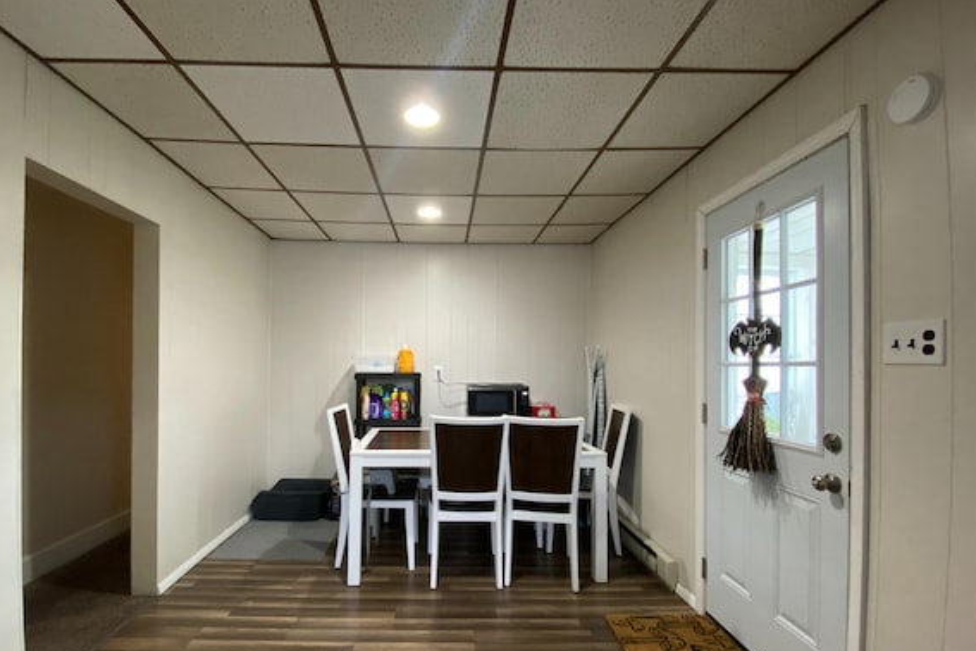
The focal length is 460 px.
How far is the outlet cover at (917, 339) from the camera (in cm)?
131.0
